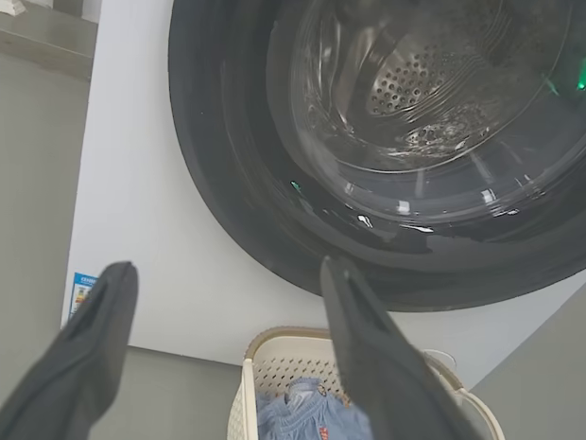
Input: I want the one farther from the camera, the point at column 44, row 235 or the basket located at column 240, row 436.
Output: The point at column 44, row 235.
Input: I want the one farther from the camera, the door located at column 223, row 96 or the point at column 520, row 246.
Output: The point at column 520, row 246.
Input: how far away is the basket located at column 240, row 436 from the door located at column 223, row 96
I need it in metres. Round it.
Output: About 0.31 m.
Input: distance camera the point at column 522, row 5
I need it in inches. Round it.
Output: About 15 in.
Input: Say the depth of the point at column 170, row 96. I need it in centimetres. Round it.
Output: About 35 cm.
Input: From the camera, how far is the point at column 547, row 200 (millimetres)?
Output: About 467 mm.
